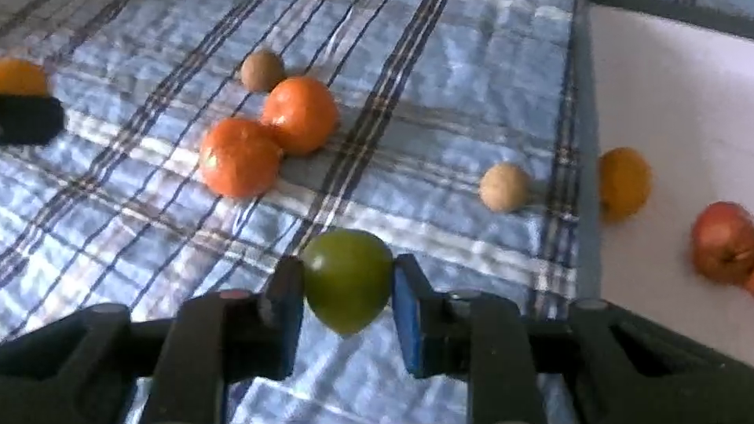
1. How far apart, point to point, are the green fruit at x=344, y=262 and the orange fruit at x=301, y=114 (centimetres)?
15.1 centimetres
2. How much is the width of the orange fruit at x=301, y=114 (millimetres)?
35 millimetres
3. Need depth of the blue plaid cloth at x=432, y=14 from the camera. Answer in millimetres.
397 millimetres
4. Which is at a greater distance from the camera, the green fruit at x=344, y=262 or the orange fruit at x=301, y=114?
the orange fruit
